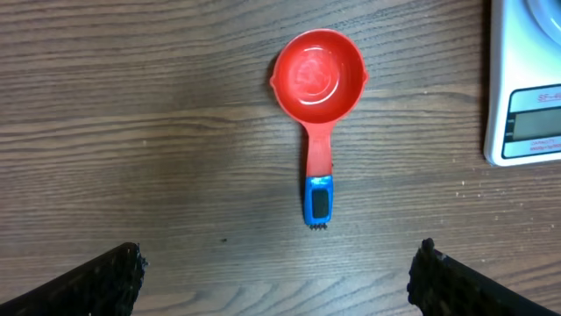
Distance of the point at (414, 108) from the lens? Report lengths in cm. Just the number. 23.3
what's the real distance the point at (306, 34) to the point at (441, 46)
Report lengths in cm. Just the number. 11.7
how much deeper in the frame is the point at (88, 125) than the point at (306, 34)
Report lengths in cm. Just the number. 3.9
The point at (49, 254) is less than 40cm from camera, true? Yes.
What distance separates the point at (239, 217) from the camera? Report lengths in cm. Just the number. 24.5
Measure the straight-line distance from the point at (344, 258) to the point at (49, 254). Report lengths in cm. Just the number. 26.0
